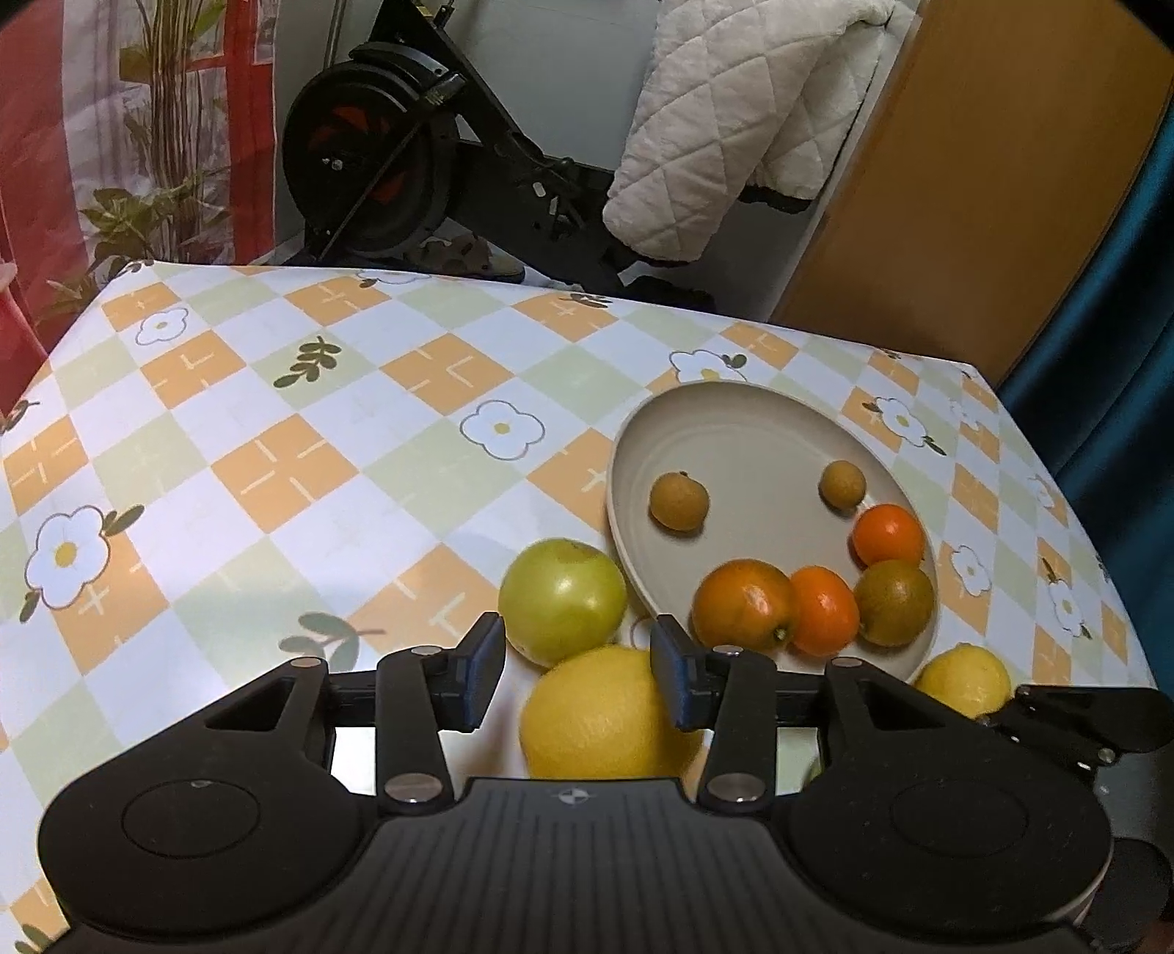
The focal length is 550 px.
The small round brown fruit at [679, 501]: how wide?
About 2.8 centimetres across.
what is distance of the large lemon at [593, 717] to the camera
I'd say 15.2 centimetres.
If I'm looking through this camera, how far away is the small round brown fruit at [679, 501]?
The small round brown fruit at [679, 501] sits about 24.9 centimetres away.
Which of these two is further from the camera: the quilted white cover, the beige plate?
The farther one is the quilted white cover.
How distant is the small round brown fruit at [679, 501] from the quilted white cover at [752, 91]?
About 60.4 centimetres, straight-line.
